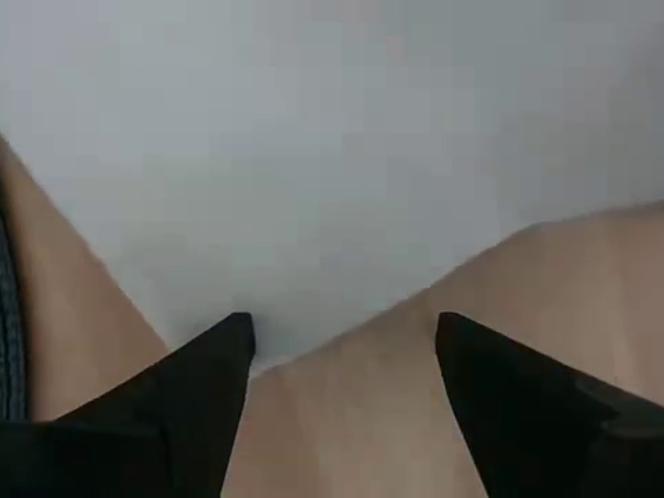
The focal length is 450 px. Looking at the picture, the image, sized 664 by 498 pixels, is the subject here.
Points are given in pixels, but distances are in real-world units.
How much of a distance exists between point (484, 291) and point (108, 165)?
0.094 metres

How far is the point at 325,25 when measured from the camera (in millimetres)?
100

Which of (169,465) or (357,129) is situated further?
(357,129)

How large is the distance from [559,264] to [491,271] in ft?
0.057

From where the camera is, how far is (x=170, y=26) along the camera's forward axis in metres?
0.096

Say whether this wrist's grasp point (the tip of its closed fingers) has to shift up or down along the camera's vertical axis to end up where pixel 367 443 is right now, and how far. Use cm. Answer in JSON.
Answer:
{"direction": "down", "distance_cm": 3.1}

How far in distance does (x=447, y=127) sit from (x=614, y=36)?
4.5 cm

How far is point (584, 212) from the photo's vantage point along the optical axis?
11.4cm

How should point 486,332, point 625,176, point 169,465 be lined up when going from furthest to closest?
point 625,176 > point 486,332 > point 169,465

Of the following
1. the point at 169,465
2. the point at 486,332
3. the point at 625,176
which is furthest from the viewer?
the point at 625,176

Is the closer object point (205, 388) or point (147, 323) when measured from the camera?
point (205, 388)

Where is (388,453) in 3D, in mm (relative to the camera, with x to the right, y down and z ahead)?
(14, 53, 116)

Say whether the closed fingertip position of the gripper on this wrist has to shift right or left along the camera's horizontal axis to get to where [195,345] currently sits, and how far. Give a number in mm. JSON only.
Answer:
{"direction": "left", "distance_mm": 28}

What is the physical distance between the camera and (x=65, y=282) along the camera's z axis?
0.101 m

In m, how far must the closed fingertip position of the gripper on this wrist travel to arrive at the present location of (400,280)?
0.018

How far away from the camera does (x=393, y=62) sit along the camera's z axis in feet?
0.339

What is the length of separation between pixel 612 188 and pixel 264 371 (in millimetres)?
96

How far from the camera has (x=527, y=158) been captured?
0.110m

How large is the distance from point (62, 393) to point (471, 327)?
0.097 m

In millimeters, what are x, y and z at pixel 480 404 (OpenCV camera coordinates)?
(28, 30, 87)

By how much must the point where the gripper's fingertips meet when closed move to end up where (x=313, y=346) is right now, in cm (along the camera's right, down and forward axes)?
(-0.7, 0.5, 0.0)

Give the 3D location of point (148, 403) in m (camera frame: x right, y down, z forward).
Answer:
(-0.026, 0.021, 0.060)

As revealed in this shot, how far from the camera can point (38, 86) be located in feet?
0.311

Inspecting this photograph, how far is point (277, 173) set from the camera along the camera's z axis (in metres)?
0.103

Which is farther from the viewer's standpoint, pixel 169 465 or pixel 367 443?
pixel 367 443

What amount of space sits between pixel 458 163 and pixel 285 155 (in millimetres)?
41

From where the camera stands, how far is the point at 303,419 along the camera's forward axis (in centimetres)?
11.2
